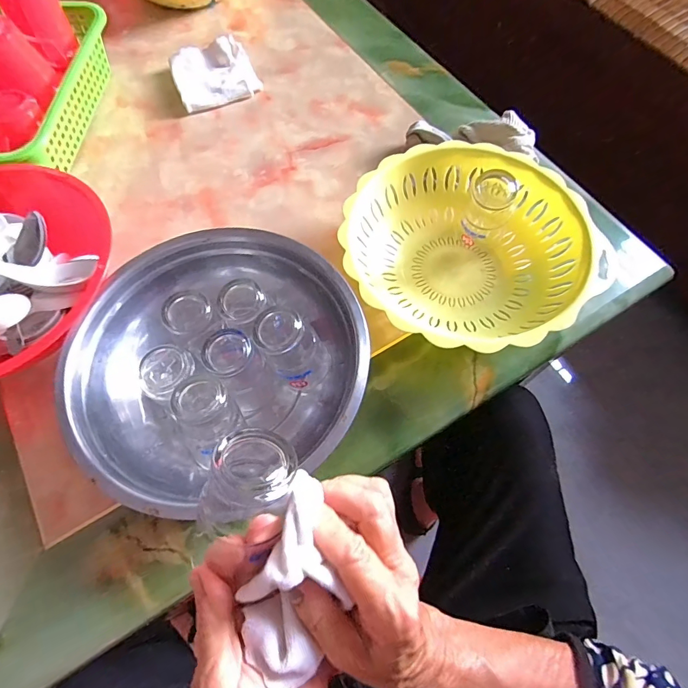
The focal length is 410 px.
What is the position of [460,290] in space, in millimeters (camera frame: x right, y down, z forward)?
(128, -59, 453)

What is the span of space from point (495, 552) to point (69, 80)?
0.755 meters

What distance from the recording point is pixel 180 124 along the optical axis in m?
0.570

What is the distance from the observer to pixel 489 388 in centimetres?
41.8

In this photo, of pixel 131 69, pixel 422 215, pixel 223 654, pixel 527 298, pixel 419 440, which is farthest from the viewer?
pixel 131 69

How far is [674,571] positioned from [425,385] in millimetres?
726

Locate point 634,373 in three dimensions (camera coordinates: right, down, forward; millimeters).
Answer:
(628, 64, 893)

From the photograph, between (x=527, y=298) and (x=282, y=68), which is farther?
(x=282, y=68)

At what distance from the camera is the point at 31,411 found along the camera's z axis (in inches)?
16.04

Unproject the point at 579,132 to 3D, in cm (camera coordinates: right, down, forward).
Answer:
(53.8, -48.3, 94.4)

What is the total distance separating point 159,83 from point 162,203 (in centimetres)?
23.0

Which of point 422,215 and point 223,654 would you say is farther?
point 422,215

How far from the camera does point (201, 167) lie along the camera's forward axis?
1.781 ft

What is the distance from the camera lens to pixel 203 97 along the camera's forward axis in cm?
57.9

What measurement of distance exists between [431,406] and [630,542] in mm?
662

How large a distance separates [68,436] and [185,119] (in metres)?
0.456

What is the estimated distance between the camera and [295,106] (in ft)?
1.929

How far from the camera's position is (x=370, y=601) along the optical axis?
20.7 centimetres

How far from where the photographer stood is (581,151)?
98.3 centimetres

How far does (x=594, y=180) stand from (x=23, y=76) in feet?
3.580

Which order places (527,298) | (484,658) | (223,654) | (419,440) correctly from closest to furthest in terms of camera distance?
(223,654)
(484,658)
(419,440)
(527,298)

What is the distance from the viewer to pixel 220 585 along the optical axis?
0.216 metres

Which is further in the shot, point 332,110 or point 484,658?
point 332,110
